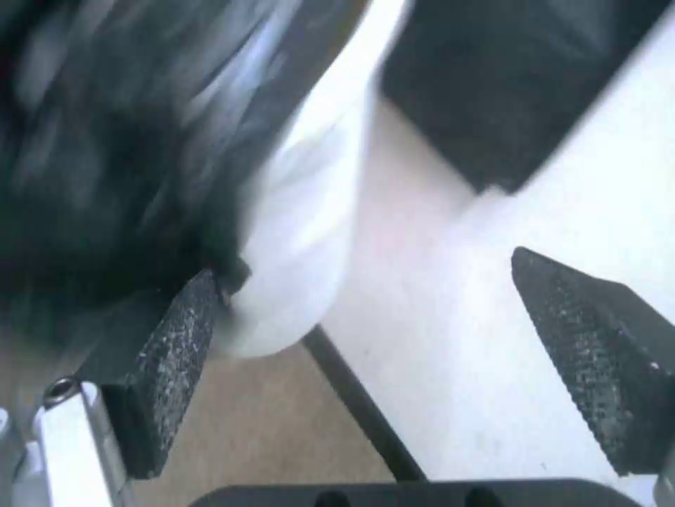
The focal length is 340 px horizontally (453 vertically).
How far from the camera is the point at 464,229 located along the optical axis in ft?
1.415

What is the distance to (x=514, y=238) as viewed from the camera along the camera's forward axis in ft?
1.305

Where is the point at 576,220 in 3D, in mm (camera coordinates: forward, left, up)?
(354, -249, 26)

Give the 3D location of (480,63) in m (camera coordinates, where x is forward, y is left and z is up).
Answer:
(0.314, -0.131, 0.132)

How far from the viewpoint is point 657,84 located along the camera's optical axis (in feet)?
0.945

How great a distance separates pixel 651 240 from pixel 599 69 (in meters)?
0.136

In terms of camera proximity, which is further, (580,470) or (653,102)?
(580,470)

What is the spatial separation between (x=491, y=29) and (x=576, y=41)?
6.8 cm

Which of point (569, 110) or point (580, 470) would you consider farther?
point (580, 470)

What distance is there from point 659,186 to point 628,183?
0.021 m

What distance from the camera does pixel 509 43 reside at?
11.77 inches

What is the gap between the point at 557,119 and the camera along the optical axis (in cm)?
31.4

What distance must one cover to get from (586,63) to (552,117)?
39 mm

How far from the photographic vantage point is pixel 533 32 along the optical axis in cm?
29.0

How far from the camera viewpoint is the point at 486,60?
1.020 ft

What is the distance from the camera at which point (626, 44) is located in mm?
278

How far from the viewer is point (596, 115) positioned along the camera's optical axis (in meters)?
0.318

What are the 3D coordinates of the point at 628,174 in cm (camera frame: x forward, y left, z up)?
(31.7, -27.3, 5.6)

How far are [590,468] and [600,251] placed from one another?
221 millimetres

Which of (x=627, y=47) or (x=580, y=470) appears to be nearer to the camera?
(x=627, y=47)

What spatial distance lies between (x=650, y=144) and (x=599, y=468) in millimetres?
295
